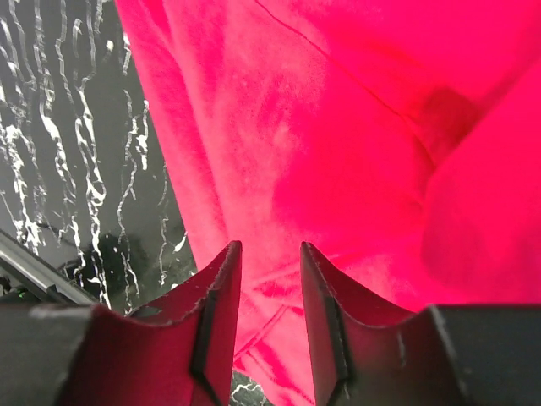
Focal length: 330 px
Lateral offset direction of the red cloth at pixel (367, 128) relative to the TCP: left or right? -> Right
Forward gap along the gripper's axis between gripper tips and the red cloth? -> 1.6 inches
